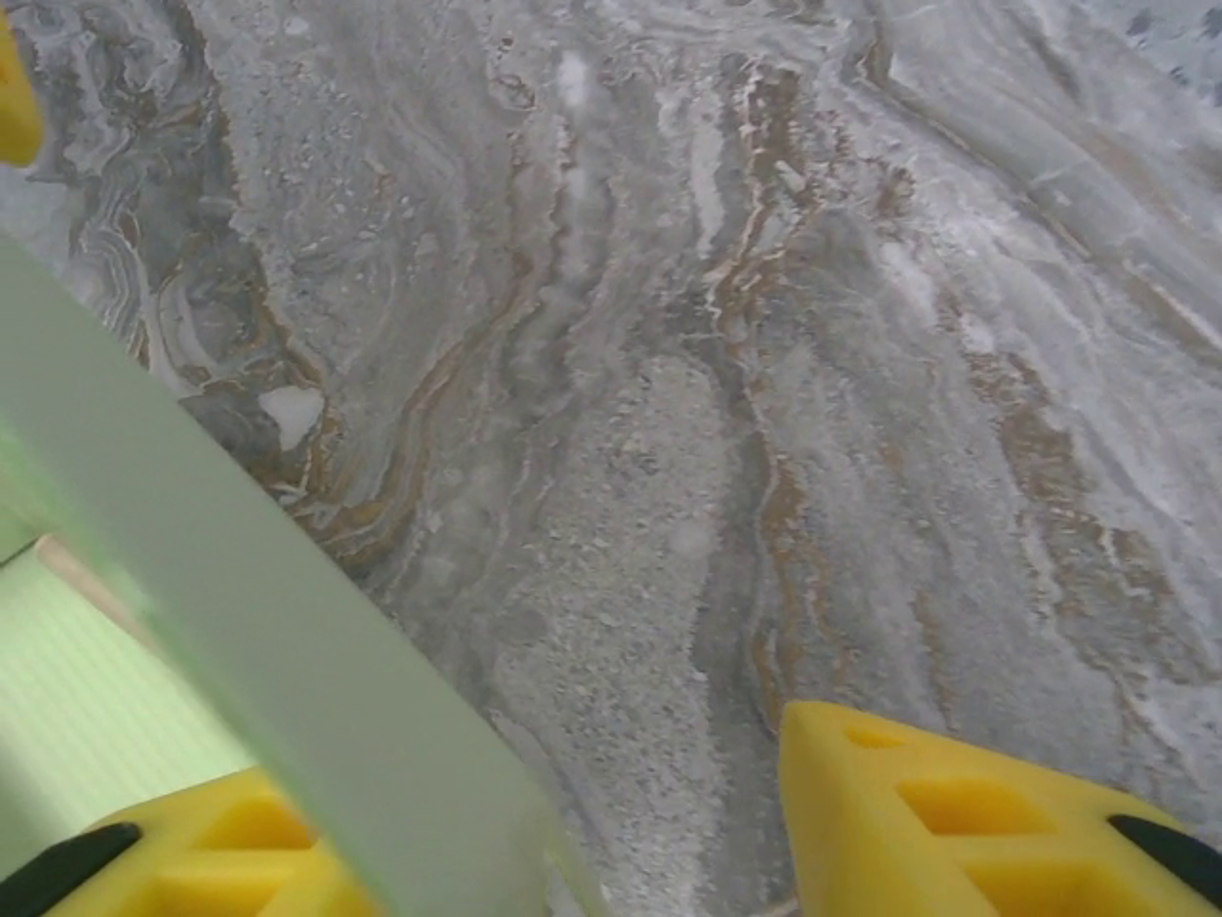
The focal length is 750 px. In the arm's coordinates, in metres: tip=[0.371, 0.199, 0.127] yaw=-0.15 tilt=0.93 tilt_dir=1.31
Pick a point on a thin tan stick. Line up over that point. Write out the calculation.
Thin tan stick: at (52, 554)
Spot straight below the gripper: (564, 795)
Offset right in the picture ≈ -0.140 m
Offset up in the picture ≈ 0.061 m
Picture right, in the arm's axes = (cos(yaw), sin(yaw)) = (cos(-0.15), sin(-0.15)) = (0.989, -0.149)
Picture up, in the arm's axes = (-sin(yaw), cos(yaw)) = (0.149, 0.989)
Move = offset right × picture right + offset up × picture up = -0.140 × (0.989, -0.149) + 0.061 × (0.149, 0.989) = (-0.129, 0.081) m
Target = tip + move = (0.371, 0.199) + (-0.129, 0.081) = (0.242, 0.280) m
Distance to move = √((-0.129)² + 0.081²) = 0.152 m
Lined up before the move (within 0.02 m)? 0.152 ≥ 0.02, so no
